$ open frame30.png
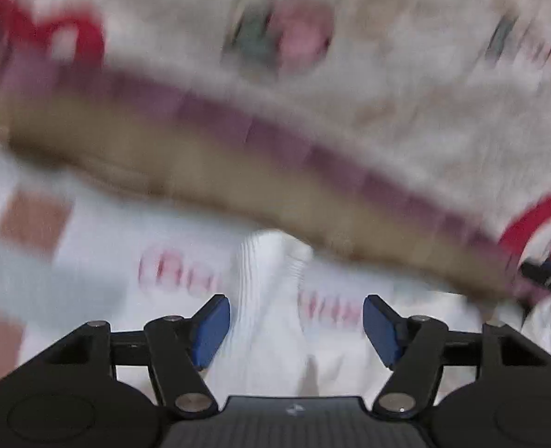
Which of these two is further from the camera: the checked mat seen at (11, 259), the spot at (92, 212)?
The spot at (92, 212).
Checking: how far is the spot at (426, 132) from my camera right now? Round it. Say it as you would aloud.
Thirty centimetres.
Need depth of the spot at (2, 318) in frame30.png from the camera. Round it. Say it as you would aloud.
Twenty-one centimetres.
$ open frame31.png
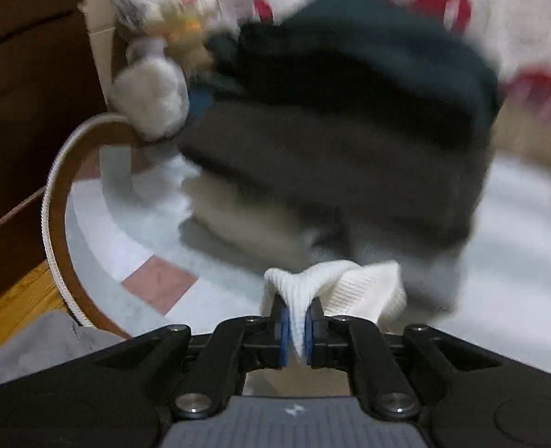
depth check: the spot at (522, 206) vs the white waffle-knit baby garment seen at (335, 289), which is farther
The spot at (522, 206).
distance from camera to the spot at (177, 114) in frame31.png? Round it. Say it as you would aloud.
Forty-seven centimetres.
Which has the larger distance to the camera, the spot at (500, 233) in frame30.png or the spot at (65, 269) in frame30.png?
The spot at (500, 233) in frame30.png.
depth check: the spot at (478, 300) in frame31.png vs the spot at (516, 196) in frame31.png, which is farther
The spot at (516, 196) in frame31.png.
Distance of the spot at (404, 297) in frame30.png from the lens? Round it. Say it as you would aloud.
Forty-two centimetres.
